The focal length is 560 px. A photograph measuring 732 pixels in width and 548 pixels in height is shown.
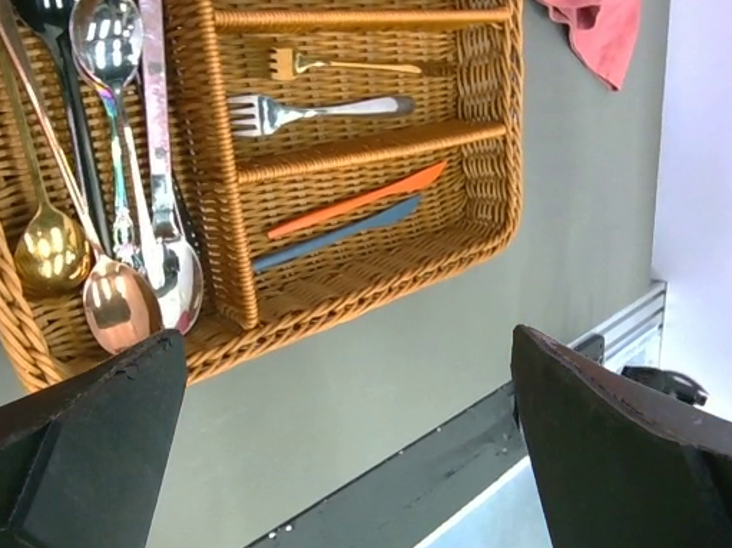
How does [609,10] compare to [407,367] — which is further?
[609,10]

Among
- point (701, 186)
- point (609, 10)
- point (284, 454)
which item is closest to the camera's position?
point (284, 454)

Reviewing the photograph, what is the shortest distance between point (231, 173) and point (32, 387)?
0.472ft

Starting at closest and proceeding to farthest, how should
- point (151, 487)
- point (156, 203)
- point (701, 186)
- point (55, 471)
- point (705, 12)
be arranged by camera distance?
point (55, 471) → point (151, 487) → point (156, 203) → point (705, 12) → point (701, 186)

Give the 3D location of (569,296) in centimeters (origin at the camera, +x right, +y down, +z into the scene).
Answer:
(25.3, 2.9, 70.9)

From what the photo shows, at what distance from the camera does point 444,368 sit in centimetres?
56.4

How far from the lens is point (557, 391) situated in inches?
4.60

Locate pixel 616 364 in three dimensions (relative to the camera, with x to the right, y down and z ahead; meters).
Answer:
(0.370, 0.133, 0.840)

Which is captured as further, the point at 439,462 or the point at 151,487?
the point at 439,462

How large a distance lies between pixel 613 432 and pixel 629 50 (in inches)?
27.97

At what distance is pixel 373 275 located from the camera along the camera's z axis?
16.43 inches

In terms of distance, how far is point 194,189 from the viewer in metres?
0.34

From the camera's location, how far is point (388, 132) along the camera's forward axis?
43.3 centimetres

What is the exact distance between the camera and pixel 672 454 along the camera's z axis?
0.08 meters

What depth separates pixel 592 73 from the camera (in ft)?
2.11

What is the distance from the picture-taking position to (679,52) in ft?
2.56

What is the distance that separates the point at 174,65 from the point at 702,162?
76.5cm

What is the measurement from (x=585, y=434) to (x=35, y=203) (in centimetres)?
28.8

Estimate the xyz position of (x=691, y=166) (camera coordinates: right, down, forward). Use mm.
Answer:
(466, -154, 816)

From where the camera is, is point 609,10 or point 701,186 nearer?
point 609,10

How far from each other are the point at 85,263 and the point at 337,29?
221mm

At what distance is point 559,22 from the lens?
1.854 ft

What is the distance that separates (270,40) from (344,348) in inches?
9.61
